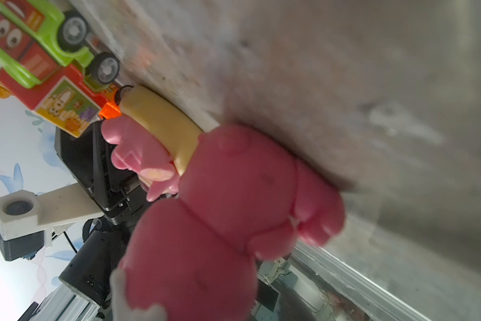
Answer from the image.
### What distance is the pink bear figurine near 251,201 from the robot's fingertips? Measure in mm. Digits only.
51

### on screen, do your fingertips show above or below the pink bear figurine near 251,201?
below

